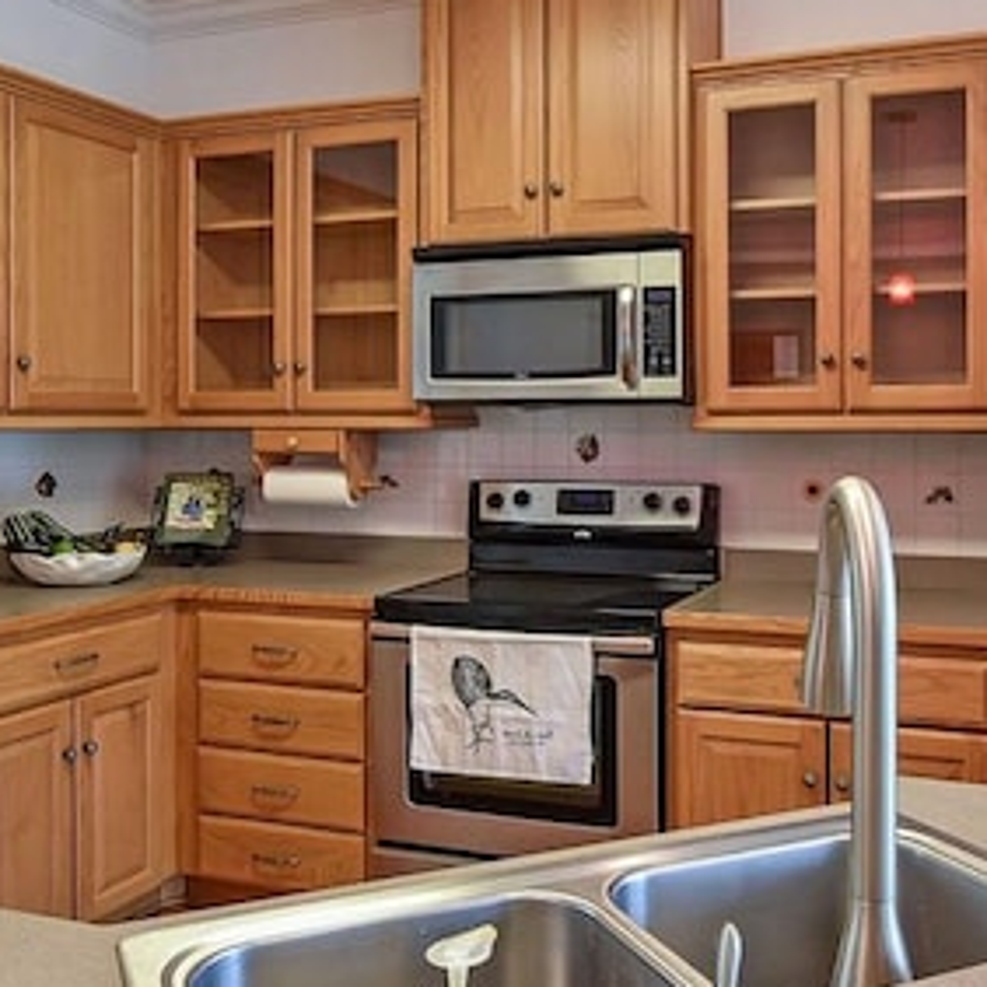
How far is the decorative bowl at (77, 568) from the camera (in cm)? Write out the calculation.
Opposite edges: (10, 564), (146, 555)
True size ≈ 34.4 cm
Size in pixels = sqrt((146 - 10)^2 + (564 - 555)^2) = 136 px
Focal length ≈ 1260 px
Distance = focal length * true size / size in pixels = 1260 * 34.4 / 136 = 318.7 cm
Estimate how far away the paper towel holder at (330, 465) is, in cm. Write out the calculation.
Opposite edges: (257, 480), (392, 484)
True size ≈ 37.2 cm
Size in pixels = sqrt((392 - 257)^2 + (484 - 480)^2) = 135 px
Distance = focal length * true size / size in pixels = 1260 * 37.2 / 135 = 347.2 cm
